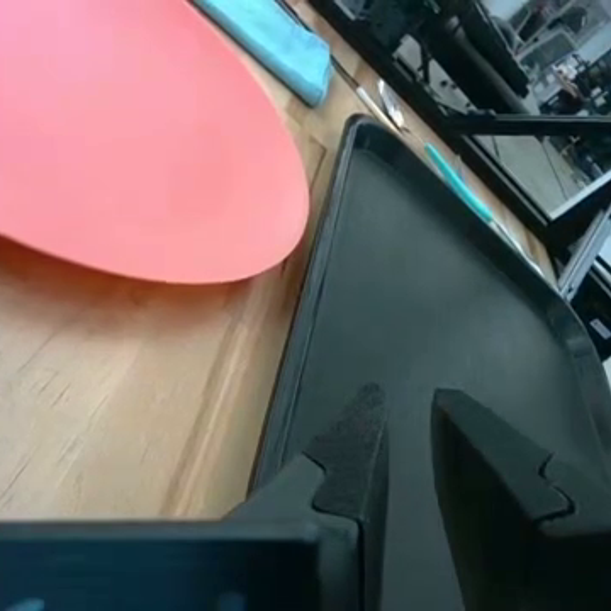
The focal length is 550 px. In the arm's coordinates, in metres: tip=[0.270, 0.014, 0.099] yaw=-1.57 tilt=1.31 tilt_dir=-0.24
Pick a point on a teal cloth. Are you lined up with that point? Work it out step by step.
Teal cloth: pixel (285, 48)
Where the gripper would land if lowered straight down: (140, 592)
Error right in the picture ~ -0.027 m, ignoring height (the point only appears right of the landing spot because of the viewpoint)
Error up in the picture ~ 0.422 m
Picture right, in the arm's axes = (cos(yaw), sin(yaw)) = (cos(-1.57), sin(-1.57)) = (0.001, -1.000)
Picture up, in the arm's axes = (-sin(yaw), cos(yaw)) = (1.000, 0.001)
Move = error right * picture right + error up * picture up = -0.027 * (0.001, -1.000) + 0.422 * (1.000, 0.001) = (0.422, 0.027) m
New position = tip + move = (0.270, 0.014) + (0.422, 0.027) = (0.692, 0.041) m
Distance to move = sqrt(0.422**2 + 0.027**2) = 0.423 m
Lined up (within 0.02 m)? 0.423 >= 0.02, so no
